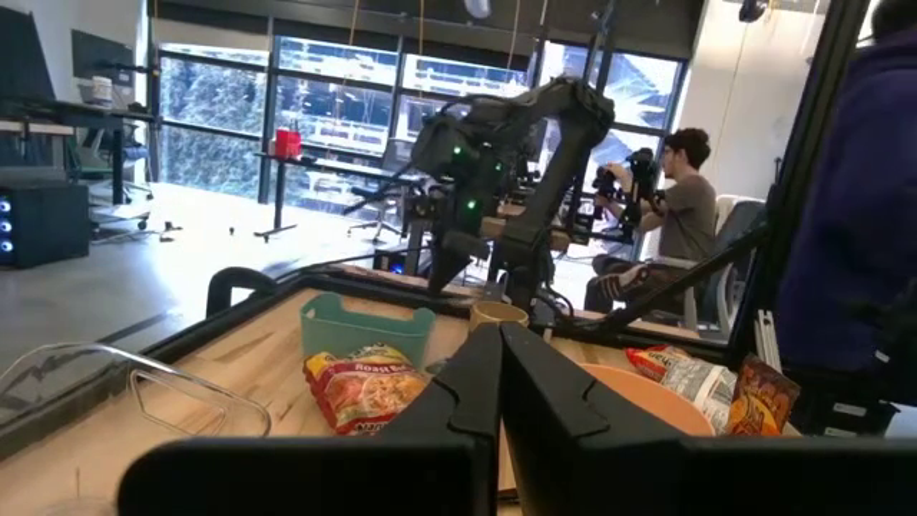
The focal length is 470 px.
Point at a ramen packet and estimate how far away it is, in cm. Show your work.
Position in the image: (367, 384)
Edges: (318, 406), (408, 361)
Size in the image = √((408 − 318)² + (406 − 361)²) = 101 px
Real size ≈ 9.8 cm
Distance = focal length × real size ÷ size in the image = 470 × 9.8 ÷ 101 = 45.6 cm
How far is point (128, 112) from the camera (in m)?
3.63
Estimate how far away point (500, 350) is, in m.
0.09
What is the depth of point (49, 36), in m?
3.25
